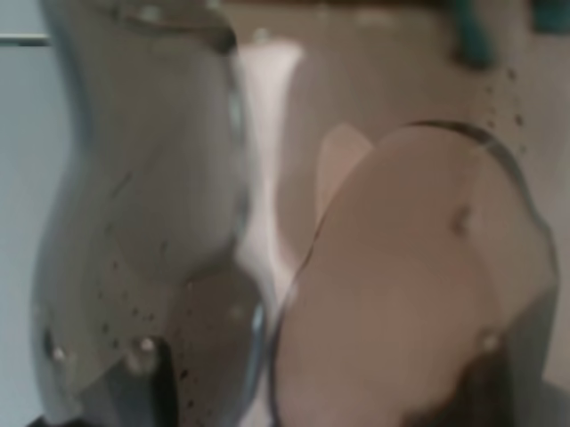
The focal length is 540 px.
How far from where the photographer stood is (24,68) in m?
0.35

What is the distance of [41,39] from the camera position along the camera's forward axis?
0.35 meters

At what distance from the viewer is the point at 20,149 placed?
0.35 m

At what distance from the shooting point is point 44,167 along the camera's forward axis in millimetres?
353
